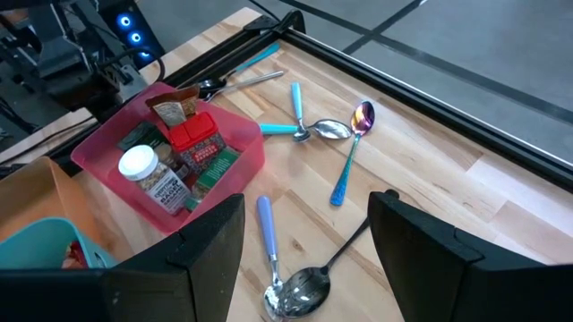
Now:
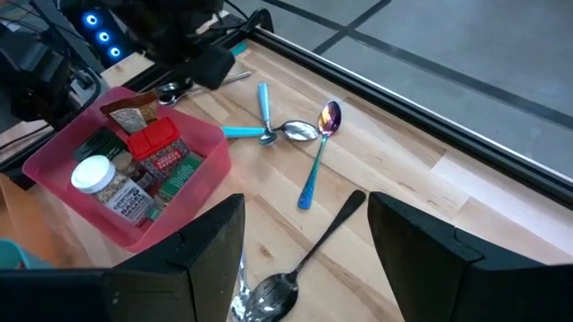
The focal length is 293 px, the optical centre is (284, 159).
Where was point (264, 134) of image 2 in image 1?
[297, 132]
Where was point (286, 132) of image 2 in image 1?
[319, 131]
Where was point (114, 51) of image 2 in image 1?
[144, 52]
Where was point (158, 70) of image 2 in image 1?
[194, 67]
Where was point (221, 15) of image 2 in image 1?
[254, 17]
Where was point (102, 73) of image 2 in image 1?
[140, 70]
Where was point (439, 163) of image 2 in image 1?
[475, 165]
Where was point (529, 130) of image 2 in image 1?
[565, 139]
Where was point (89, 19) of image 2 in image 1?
[123, 20]
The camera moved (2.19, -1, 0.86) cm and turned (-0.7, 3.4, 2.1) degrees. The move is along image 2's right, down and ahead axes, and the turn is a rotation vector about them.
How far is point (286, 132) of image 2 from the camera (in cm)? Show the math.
Match in image 1: (319, 131)
Lens distortion: small
Without the rotation = (319, 131) rotated by (0.7, -3.4, -2.1) degrees = (300, 127)
Parallax in x = 300 − 286 = 14 px
Pixels from centre = 300 − 284 = 16 px
Depth = (focal length × move right − pixels from centre × move ahead) / parallax = (293 × 2.19 − 16 × 0.86) / 14 = (641.67 − 13.76) / 14 = 627.91 / 14 = 44.9 cm
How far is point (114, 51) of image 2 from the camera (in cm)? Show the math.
Match in image 1: (144, 52)
Lens distortion: small
Without the rotation = (144, 52) rotated by (0.7, -3.4, -2.1) degrees = (117, 50)
Parallax in x = 117 − 114 = 3 px, too small to triangulate
Depth ≈ 197.0 cm
